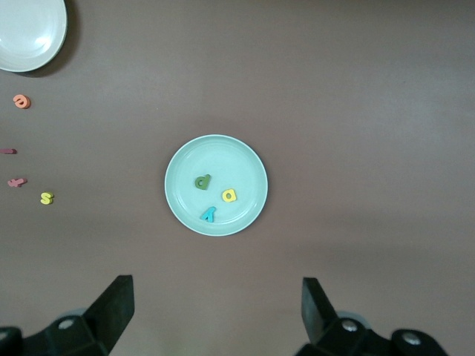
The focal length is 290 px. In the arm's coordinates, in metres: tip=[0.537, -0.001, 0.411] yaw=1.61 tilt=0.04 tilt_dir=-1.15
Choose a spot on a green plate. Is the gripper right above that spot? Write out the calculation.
Green plate: at (197, 159)
Where the gripper would land: (240, 182)
Gap right in the image ≈ -0.084 m
Gap up in the image ≈ 0.046 m
Image right, in the arm's axes = (cos(yaw), sin(yaw)) = (cos(1.61), sin(1.61)) = (-0.039, 0.999)
Image up, in the arm's axes = (-sin(yaw), cos(yaw)) = (-0.999, -0.039)
Move = gap right · image right + gap up · image up = -0.084 · (-0.039, 0.999) + 0.046 · (-0.999, -0.039) = (-0.043, -0.086) m
Target = tip + move = (0.537, -0.001) + (-0.043, -0.086) = (0.494, -0.087) m
Length of the move = √((-0.043)² + (-0.086)²) = 0.096 m
Lined up (within 0.02 m)? 0.096 ≥ 0.02, so no
